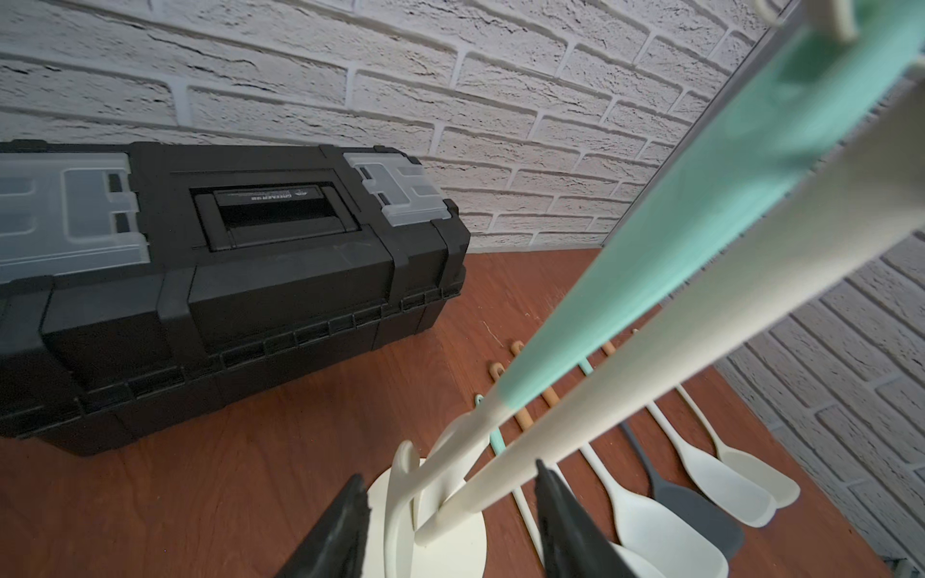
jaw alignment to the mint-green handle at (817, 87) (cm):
right: 5.3; up: 9.2
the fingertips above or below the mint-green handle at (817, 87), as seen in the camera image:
below
